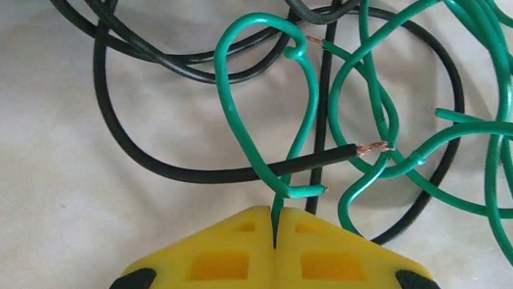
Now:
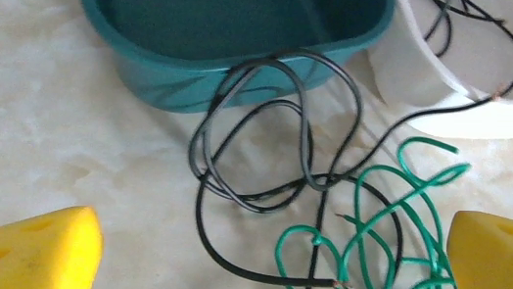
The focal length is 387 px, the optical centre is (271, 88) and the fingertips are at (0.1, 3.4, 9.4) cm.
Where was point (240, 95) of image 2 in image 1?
out of view
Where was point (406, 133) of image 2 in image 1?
out of view
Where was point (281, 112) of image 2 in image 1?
out of view
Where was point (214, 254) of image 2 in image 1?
[147, 159]
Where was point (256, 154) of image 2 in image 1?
out of view
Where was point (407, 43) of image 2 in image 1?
out of view
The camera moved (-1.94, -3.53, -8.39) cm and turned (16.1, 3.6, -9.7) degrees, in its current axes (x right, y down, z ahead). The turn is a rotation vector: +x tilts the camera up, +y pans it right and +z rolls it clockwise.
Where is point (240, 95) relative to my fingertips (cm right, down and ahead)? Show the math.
Same point in image 1: out of view, so can't triangulate
Depth ≈ 20.6 cm
Right of the camera = (x - centre x) · depth / focal length = (240 - 271) · 20.6 / 387 = -1.7 cm
Down from the camera = (y - centre y) · depth / focal length = (95 - 88) · 20.6 / 387 = 0.4 cm
Offset = (right, down, depth) - fingertips = (-1.7, 0.4, 20.6) - (0.1, 3.4, 9.4) = (-1.8, -3.0, 11.2) cm
Would the fingertips close on that exact spot? no
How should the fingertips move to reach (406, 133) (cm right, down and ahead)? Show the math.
Same point in image 1: out of view, so can't triangulate
Depth ≈ 25.0 cm
Right of the camera = (x - centre x) · depth / focal length = (406 - 271) · 25.0 / 387 = 8.7 cm
Down from the camera = (y - centre y) · depth / focal length = (133 - 88) · 25.0 / 387 = 2.9 cm
Offset = (right, down, depth) - fingertips = (8.7, 2.9, 25.0) - (0.1, 3.4, 9.4) = (8.6, -0.5, 15.6) cm
Would the fingertips close on that exact spot? no
